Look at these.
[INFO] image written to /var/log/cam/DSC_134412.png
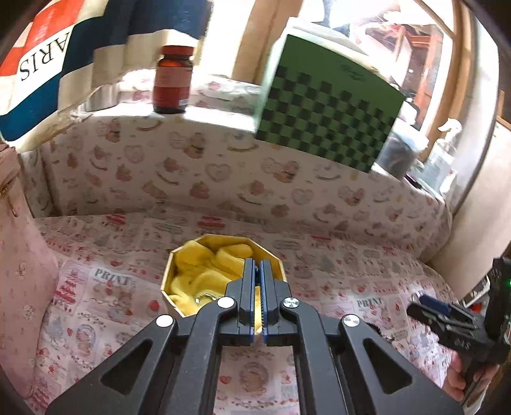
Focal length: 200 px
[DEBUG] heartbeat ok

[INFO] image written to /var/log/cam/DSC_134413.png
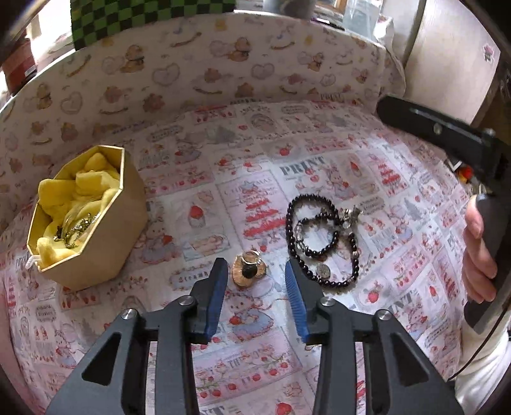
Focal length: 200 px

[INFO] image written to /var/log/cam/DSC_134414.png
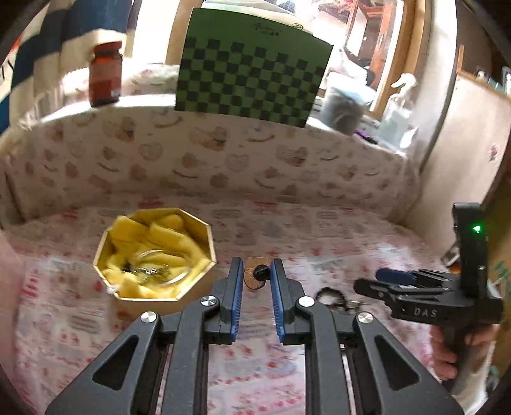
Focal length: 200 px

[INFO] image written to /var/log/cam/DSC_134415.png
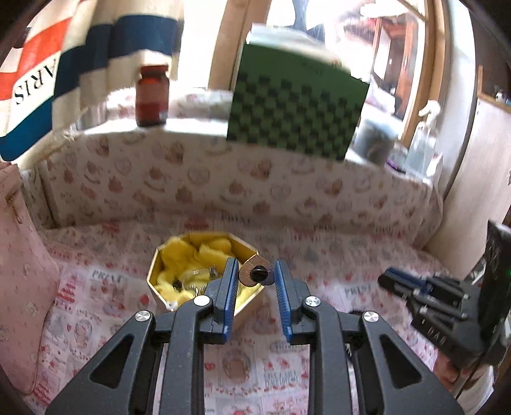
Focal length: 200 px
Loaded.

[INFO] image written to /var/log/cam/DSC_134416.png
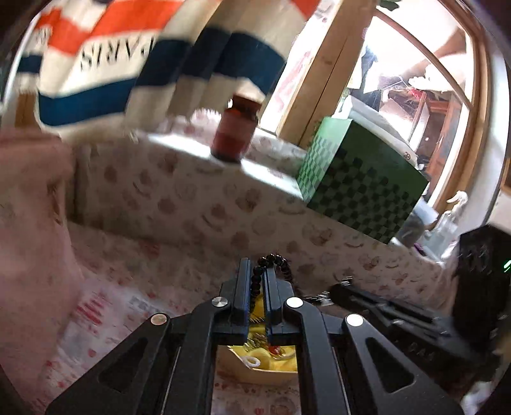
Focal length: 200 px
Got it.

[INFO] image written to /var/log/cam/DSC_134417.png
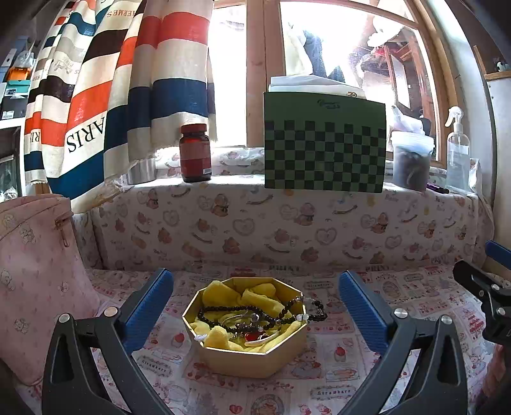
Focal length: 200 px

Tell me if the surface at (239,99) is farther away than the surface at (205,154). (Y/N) Y.
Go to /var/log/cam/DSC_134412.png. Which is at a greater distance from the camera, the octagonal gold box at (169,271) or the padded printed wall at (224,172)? padded printed wall
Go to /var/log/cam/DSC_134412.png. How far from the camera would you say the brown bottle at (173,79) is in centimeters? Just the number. 19.9
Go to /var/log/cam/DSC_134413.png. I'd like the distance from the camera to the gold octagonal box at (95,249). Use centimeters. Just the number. 8.8
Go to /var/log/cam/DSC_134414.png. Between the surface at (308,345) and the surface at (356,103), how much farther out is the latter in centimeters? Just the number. 20.8
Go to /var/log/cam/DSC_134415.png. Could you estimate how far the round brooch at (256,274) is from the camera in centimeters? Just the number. 11.3
